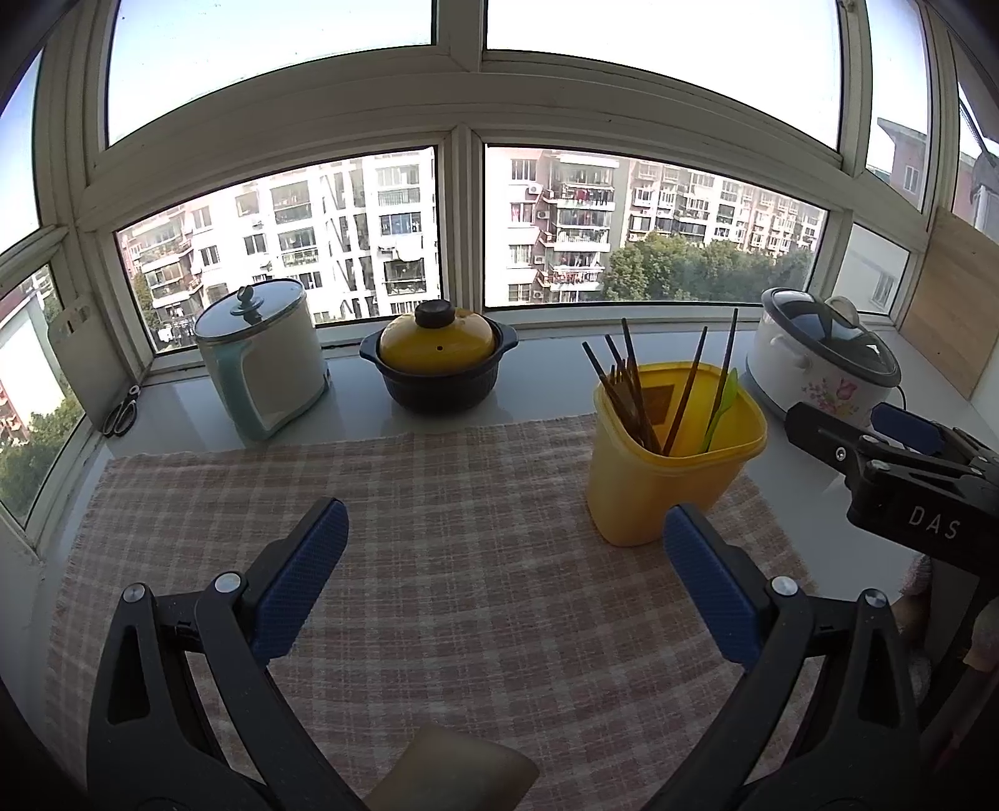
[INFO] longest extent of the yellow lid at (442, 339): 141 millimetres
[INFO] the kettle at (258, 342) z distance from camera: 373 millimetres
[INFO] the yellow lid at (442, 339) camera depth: 438 millimetres
